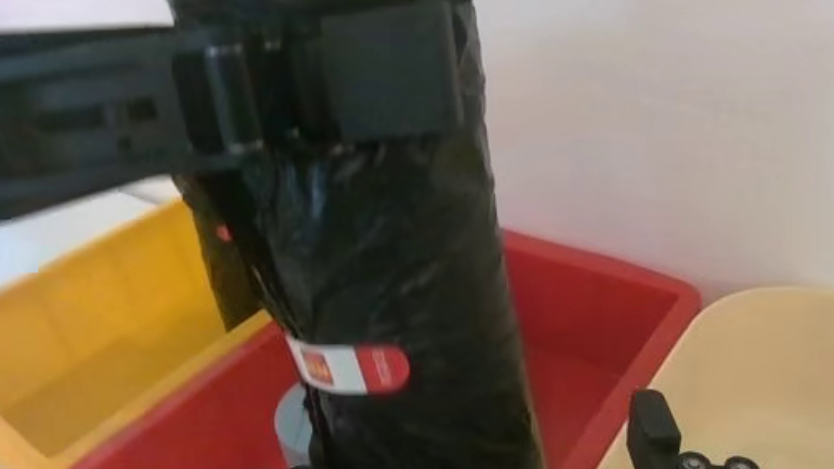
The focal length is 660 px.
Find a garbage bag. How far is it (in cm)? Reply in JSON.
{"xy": [369, 240], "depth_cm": 11.0}
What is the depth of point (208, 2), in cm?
9.5
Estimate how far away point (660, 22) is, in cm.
28.2
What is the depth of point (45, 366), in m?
0.407
